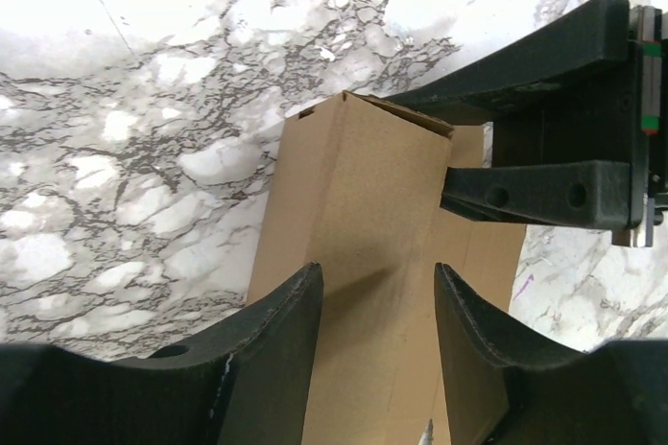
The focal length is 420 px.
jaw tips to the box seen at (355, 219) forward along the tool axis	1.8cm
